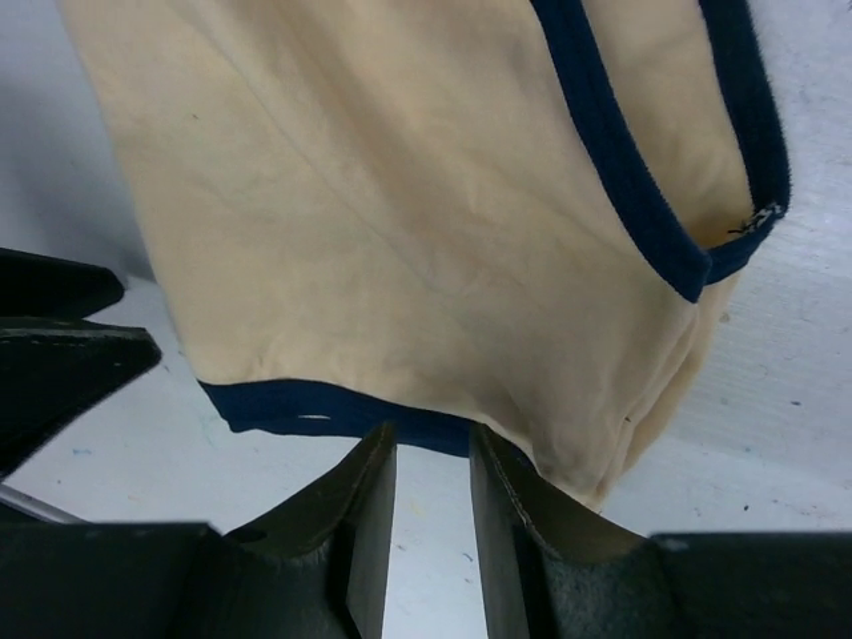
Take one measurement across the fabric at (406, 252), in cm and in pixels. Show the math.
Physical size ≈ 15.5 cm
Opposite edges: (151, 252), (751, 252)
Size in pixels = 751 - 151 = 600 px
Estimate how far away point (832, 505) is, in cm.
14.7
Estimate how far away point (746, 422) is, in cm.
14.1
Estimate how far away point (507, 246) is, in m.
0.121
